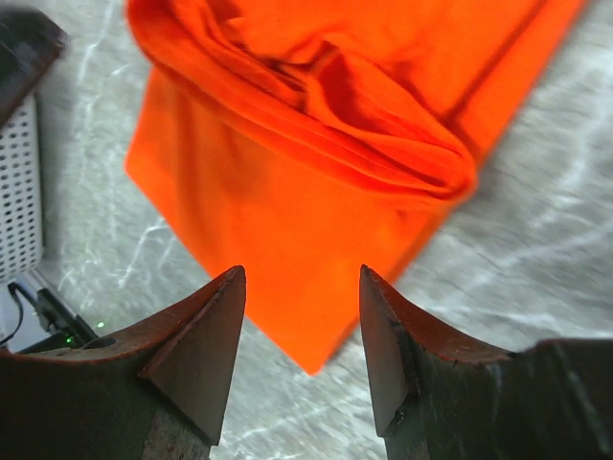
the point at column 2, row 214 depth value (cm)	40.6
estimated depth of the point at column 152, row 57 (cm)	20.3
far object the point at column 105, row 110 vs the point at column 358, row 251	point at column 105, row 110
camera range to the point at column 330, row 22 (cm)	17.6
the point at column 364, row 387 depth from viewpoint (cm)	25.0
